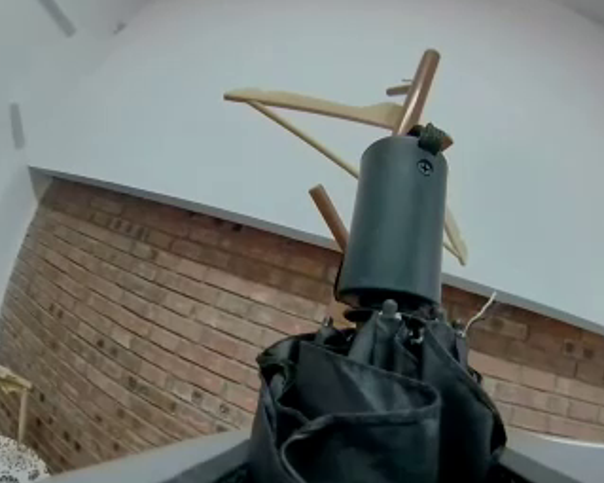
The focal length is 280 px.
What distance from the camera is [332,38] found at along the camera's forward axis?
3.249 feet

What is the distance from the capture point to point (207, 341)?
32.03 inches

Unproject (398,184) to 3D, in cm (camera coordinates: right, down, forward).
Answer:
(3.4, -2.1, 10.0)

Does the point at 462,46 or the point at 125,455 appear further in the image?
the point at 462,46

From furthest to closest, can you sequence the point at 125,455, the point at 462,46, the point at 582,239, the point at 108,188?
the point at 108,188 > the point at 462,46 > the point at 125,455 > the point at 582,239

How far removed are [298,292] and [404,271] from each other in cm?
72.9

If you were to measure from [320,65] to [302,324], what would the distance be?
856 millimetres

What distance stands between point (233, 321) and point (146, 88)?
1.042m

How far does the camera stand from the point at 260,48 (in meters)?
1.053

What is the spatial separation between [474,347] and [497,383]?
0.120m

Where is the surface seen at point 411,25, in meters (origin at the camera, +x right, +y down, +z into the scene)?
(0.377, -0.856, 0.945)

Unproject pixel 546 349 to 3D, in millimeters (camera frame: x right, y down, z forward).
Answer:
(671, 287, 571)

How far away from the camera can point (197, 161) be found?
2.914ft

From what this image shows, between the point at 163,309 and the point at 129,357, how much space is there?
0.204 meters

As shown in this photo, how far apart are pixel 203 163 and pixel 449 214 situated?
2.382 feet

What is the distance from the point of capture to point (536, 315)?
2.010ft

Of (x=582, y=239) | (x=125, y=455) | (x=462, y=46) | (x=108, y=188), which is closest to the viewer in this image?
(x=582, y=239)

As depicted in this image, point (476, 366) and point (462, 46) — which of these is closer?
point (476, 366)

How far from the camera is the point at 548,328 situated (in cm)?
59.0

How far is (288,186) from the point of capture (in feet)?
2.536

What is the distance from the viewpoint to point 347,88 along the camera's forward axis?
868mm

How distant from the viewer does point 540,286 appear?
521 millimetres

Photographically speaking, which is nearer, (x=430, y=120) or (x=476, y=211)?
(x=476, y=211)
